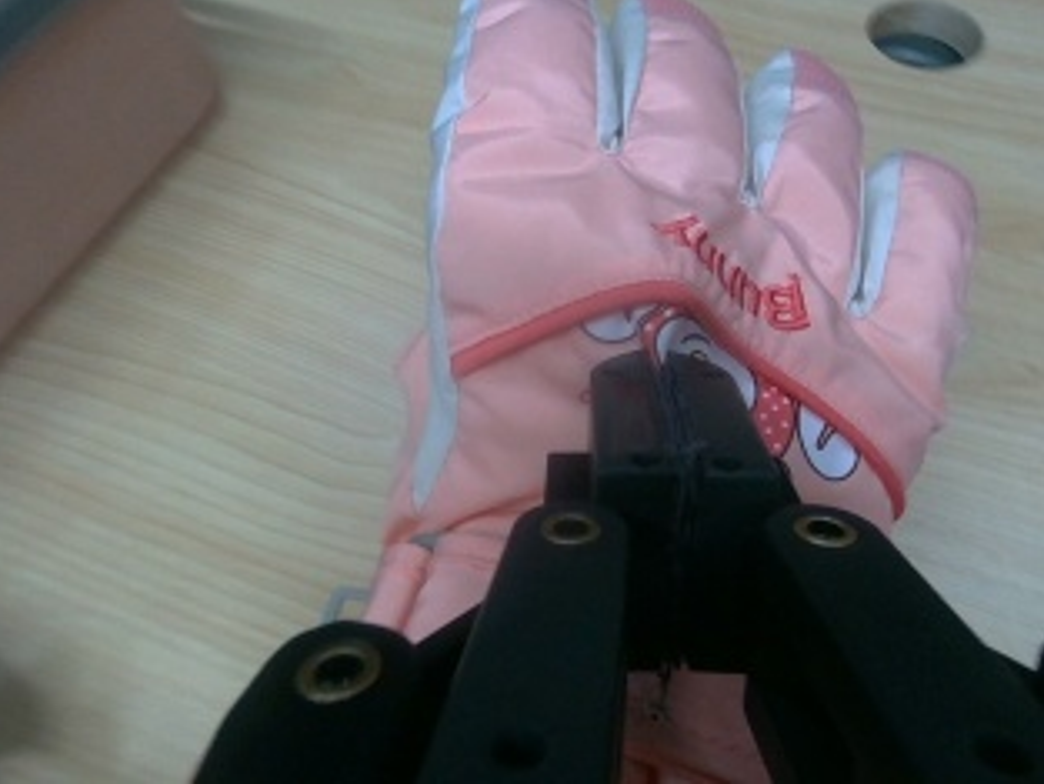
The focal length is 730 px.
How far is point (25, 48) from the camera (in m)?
0.227
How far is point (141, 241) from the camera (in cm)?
28.3
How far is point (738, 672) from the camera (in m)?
0.082
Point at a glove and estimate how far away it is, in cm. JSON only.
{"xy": [665, 218], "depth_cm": 12.1}
